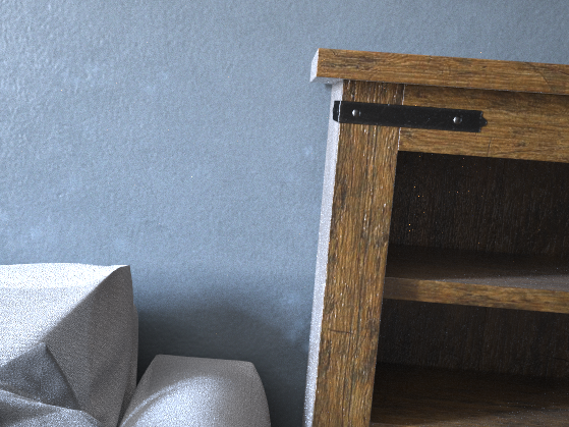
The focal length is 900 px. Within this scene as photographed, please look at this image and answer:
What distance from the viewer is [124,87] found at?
5.67 feet

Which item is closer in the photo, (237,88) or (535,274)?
(535,274)

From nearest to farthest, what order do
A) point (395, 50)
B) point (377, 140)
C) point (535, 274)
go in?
point (377, 140) < point (535, 274) < point (395, 50)

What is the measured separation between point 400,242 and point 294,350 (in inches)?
11.9

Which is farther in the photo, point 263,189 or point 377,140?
point 263,189

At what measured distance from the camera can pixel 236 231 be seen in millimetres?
1761

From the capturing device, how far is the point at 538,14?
171 cm

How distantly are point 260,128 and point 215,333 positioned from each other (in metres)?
0.41

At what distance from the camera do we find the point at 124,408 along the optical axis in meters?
1.70

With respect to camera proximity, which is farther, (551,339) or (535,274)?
(551,339)

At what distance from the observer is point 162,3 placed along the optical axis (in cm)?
171

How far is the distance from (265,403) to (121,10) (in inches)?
30.9

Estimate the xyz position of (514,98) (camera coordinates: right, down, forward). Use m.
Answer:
(0.32, -0.16, 1.31)

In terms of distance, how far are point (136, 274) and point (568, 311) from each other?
0.82 metres

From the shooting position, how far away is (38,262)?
1.77 meters

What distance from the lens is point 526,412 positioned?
4.98 ft

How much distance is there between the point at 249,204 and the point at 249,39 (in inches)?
12.3

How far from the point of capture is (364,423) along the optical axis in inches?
53.8

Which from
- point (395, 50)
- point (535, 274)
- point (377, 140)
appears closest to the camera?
point (377, 140)

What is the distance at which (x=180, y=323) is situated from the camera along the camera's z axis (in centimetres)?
179

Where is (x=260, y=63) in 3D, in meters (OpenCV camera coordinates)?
(-0.05, -0.28, 1.72)

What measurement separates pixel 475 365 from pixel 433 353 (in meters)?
0.08

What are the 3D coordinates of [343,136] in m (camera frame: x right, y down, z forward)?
(0.08, -0.11, 1.31)
